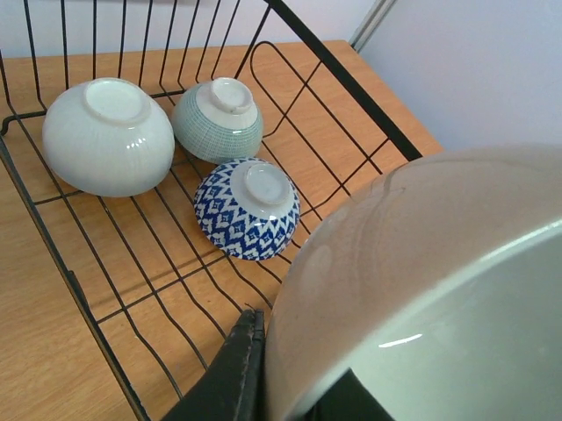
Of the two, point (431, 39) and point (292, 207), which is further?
point (431, 39)

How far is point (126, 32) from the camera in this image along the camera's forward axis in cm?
43.8

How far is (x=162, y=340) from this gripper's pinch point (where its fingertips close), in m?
0.238

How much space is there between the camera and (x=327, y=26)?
0.700m

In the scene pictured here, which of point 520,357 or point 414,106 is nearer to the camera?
point 520,357

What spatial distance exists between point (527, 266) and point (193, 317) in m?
0.277

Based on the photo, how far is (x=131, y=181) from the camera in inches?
12.16

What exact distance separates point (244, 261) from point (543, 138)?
616 mm

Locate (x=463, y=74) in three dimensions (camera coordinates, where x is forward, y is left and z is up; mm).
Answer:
(681, -370, 268)

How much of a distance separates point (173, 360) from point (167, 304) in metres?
0.048

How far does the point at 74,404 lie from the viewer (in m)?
0.249

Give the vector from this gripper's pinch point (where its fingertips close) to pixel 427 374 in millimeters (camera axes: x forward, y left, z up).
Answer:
(20, -50, -23)

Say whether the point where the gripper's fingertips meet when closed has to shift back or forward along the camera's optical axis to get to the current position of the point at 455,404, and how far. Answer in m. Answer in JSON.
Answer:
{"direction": "forward", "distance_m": 0.022}

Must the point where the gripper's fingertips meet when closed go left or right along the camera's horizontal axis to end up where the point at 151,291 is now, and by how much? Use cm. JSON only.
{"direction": "left", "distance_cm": 11.6}

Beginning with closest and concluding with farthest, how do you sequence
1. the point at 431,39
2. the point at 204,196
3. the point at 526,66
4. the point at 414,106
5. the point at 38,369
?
the point at 38,369 < the point at 204,196 < the point at 526,66 < the point at 431,39 < the point at 414,106

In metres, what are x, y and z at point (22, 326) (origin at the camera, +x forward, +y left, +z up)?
(0.260, 0.195, -0.091)

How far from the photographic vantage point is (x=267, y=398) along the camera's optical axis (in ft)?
0.202

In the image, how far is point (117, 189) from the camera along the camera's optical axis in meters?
0.308

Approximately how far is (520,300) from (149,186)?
30.3cm

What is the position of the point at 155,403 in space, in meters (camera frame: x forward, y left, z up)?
(0.270, 0.097, -0.155)

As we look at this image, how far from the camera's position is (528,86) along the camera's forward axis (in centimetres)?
61.8

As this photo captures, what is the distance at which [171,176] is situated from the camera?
384 mm

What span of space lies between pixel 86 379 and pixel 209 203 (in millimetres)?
175

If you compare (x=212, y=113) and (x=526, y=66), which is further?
(x=526, y=66)

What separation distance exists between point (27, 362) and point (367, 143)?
0.533 metres

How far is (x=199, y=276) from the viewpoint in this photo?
0.339m

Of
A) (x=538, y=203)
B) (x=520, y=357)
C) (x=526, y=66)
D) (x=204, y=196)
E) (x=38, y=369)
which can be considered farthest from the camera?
(x=526, y=66)
